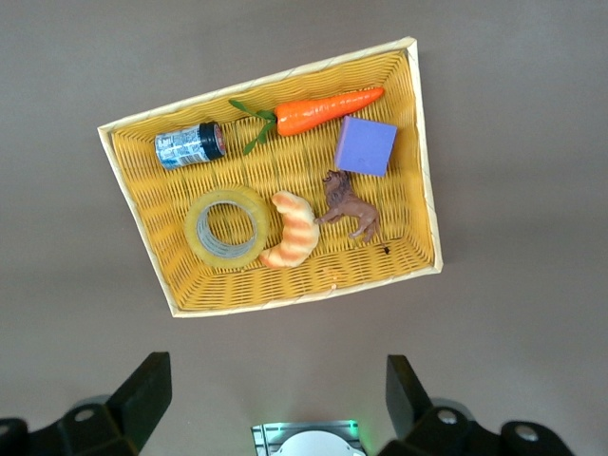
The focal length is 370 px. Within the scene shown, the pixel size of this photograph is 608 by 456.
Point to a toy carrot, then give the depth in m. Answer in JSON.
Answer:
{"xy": [328, 109], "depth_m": 0.459}

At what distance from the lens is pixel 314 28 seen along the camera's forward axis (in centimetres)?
46.0

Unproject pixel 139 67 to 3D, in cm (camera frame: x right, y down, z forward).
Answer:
(-22.2, -21.4, 48.4)

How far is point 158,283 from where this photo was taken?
1.907ft

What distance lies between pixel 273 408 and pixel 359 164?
0.46 meters

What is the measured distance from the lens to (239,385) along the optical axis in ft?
2.09

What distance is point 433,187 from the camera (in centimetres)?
51.0

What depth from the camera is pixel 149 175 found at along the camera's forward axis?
500 millimetres

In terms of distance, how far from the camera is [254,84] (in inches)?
16.45

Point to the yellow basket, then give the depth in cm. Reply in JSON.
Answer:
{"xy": [418, 190], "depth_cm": 46.4}

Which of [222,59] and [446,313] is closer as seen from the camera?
[222,59]

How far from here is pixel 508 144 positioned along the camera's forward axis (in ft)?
1.60

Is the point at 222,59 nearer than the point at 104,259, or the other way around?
the point at 222,59

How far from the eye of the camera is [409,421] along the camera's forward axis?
4.52 inches

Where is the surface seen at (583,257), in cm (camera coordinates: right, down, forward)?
(40.4, 4.1, 52.9)

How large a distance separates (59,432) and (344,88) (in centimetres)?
44.7

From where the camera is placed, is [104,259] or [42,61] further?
[104,259]

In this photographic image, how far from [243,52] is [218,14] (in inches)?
2.10

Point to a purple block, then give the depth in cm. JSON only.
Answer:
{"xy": [366, 145], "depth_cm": 44.3}

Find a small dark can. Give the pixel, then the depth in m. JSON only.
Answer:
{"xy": [190, 145], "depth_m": 0.459}

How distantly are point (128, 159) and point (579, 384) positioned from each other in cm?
77.1
